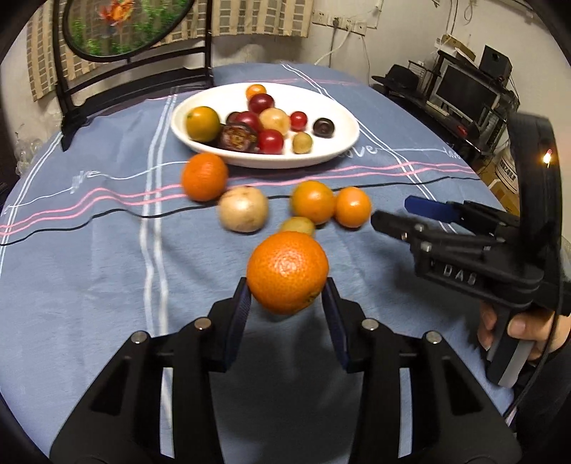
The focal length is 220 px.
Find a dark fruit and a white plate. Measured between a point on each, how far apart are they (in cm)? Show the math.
Dark fruit: pixel (324, 127), depth: about 26.9 cm
White plate: pixel (227, 99), depth: about 31.4 cm
Difference in the image plane: about 17.0 cm
Depth difference = 31.4 - 26.9 = 4.5 cm
Total distance = sqrt(difference in the image plane^2 + depth difference^2) = sqrt(17.0^2 + 4.5^2) = 17.6 cm
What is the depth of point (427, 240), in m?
0.12
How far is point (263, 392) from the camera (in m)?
0.11
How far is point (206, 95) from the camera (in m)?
0.29
